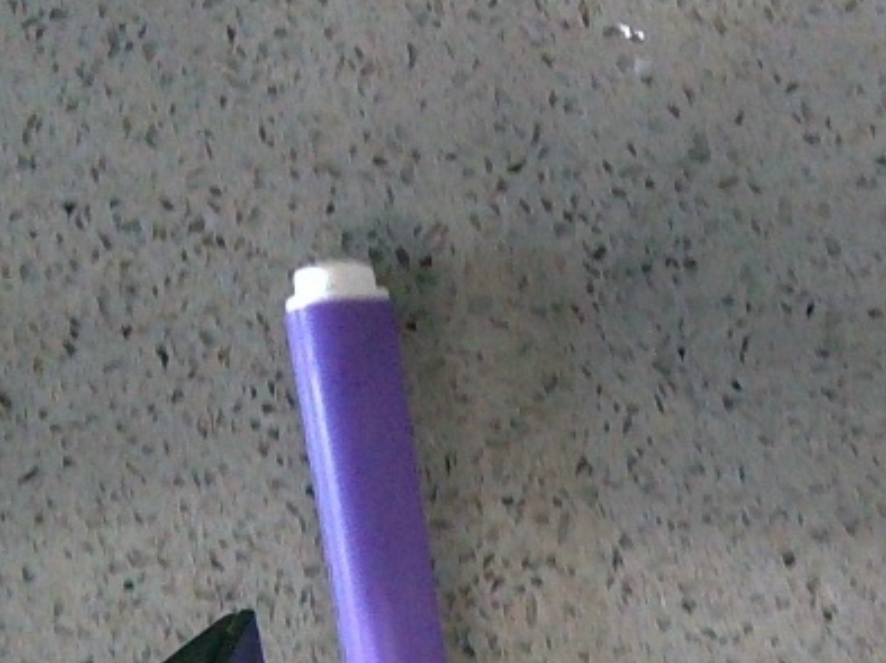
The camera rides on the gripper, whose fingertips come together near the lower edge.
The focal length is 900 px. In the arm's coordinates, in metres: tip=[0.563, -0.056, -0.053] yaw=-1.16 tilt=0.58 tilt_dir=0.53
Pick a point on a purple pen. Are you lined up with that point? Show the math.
Purple pen: at (387, 650)
Where the gripper would land: (602, 610)
Offset right in the picture ~ -0.032 m
Offset up in the picture ~ -0.006 m
Picture right, in the arm's axes = (cos(yaw), sin(yaw)) = (cos(-1.16), sin(-1.16)) = (0.399, -0.917)
Picture up, in the arm's axes = (-sin(yaw), cos(yaw)) = (0.917, 0.399)
Move = offset right * picture right + offset up * picture up = -0.032 * (0.399, -0.917) + (-0.006) * (0.917, 0.399) = (-0.018, 0.027) m
Target = tip + move = (0.563, -0.056) + (-0.018, 0.027) = (0.545, -0.029) m
Distance to move = sqrt((-0.018)**2 + 0.027**2) = 0.032 m
Lined up (within 0.02 m)? 0.032 >= 0.02, so no
